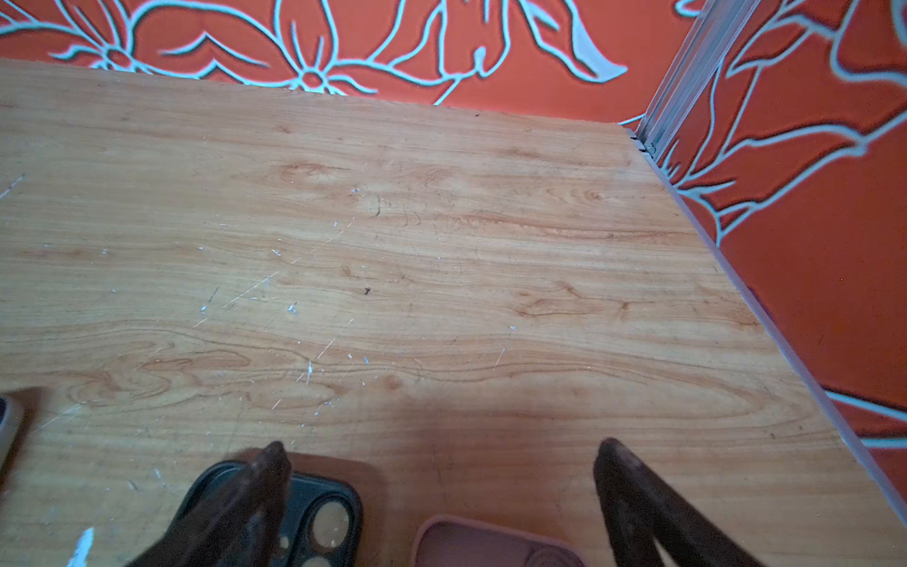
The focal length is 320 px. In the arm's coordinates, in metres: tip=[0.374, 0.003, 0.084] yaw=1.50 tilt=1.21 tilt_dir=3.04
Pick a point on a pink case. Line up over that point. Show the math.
Pink case: at (491, 545)
Going straight down, the gripper lands at: (434, 503)
Offset right in the image ≈ 0.025 m
Offset up in the image ≈ -0.013 m
Image right, in the arm's axes = (cos(yaw), sin(yaw)) = (cos(1.50), sin(1.50)) = (0.071, 0.997)
Image up, in the arm's axes = (-sin(yaw), cos(yaw)) = (-0.997, 0.071)
Move = offset right · image right + offset up · image up = 0.025 · (0.071, 0.997) + (-0.013) · (-0.997, 0.071) = (0.015, 0.024) m
Target = tip + move = (0.374, 0.003) + (0.015, 0.024) = (0.389, 0.027) m
Length of the move = √(0.015² + 0.024²) = 0.028 m
Lined up already (within 0.02 m)? 0.028 ≥ 0.02, so no
